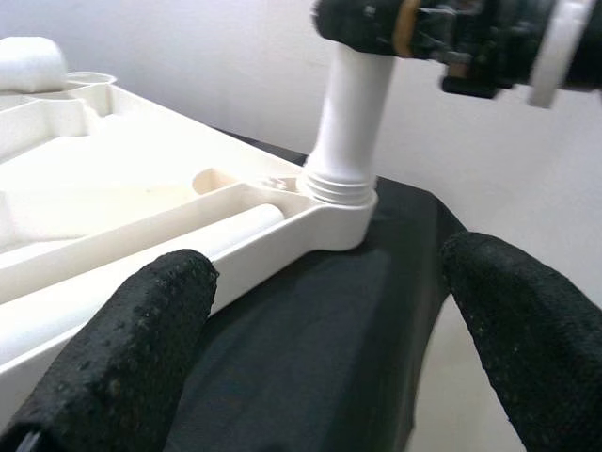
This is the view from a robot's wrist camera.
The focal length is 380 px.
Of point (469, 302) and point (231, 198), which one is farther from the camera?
Looks like point (231, 198).
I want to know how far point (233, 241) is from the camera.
Approximately 232 mm.
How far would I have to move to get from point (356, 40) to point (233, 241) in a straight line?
Around 142 mm.
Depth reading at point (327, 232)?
Around 287 mm.
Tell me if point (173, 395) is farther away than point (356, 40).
No.
